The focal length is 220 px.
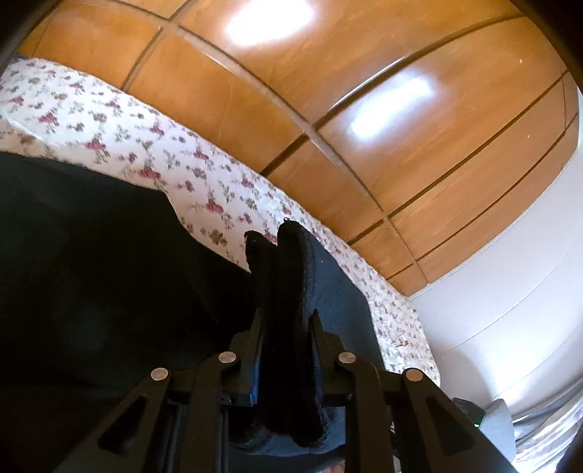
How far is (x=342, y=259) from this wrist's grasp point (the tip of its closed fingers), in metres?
0.47

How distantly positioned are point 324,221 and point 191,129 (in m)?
0.44

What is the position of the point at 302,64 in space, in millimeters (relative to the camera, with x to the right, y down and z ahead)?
(33, -372, 317)

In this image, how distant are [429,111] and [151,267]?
2.129 feet

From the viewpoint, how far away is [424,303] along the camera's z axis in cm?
113.3

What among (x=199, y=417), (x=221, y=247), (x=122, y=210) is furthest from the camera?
(x=221, y=247)

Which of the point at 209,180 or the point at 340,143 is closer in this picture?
the point at 209,180

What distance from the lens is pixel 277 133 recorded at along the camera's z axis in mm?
434

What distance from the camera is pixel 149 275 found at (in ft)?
0.46

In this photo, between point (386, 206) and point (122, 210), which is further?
point (386, 206)

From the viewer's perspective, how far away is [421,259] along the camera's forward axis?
2.968ft

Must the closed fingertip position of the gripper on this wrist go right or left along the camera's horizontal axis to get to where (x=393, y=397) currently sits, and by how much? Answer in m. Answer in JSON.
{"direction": "right", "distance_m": 0.038}

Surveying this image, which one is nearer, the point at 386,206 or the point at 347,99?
the point at 347,99

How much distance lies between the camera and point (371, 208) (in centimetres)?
63.8

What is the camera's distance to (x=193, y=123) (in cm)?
37.8

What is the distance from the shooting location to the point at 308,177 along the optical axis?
1.743 feet

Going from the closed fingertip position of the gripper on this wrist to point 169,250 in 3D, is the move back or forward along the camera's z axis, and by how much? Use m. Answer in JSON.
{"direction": "forward", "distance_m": 0.034}

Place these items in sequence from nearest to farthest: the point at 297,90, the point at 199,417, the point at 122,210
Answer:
the point at 199,417, the point at 122,210, the point at 297,90

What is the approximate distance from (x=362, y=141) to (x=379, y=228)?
33.2 centimetres

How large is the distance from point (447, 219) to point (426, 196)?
0.21 meters

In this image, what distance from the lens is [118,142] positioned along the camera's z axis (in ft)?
0.68

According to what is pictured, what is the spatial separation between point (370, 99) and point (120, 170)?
49.0cm

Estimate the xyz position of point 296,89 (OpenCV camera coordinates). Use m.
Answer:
(0.022, -0.335, 0.360)

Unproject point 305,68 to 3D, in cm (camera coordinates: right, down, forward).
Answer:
(3.9, -36.8, 32.4)

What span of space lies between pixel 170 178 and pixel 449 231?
1014 mm

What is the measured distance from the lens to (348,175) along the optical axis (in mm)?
542

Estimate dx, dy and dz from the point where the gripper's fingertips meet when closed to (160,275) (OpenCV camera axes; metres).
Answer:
(-0.093, -0.020, 0.018)
